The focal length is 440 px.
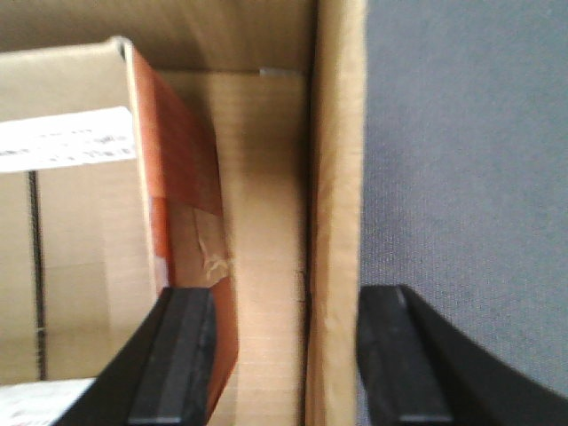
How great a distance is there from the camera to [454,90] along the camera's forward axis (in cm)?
29.4

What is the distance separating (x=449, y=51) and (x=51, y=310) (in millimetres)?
306

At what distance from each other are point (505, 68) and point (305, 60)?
0.137m

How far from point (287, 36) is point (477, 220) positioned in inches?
6.43

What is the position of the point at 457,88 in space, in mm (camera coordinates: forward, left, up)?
(294, -115, 74)

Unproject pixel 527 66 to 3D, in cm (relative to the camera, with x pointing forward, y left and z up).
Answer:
(29.2, -16.0, 8.7)

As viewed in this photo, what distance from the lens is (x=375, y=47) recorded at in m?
0.304

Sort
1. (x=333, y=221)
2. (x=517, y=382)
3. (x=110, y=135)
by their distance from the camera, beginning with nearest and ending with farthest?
1. (x=517, y=382)
2. (x=333, y=221)
3. (x=110, y=135)

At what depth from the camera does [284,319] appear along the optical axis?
0.268 metres

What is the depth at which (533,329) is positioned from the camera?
272 mm

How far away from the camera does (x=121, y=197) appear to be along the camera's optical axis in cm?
27.2

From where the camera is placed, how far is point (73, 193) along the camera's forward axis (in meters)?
0.275

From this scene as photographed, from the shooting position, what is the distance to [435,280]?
0.280 m

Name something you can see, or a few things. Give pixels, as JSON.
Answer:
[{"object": "white label", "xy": [67, 137]}]

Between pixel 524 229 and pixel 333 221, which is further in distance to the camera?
pixel 524 229

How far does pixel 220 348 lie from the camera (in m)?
0.183

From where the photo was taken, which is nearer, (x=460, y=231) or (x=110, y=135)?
(x=110, y=135)

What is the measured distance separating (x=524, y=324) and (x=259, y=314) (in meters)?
0.162
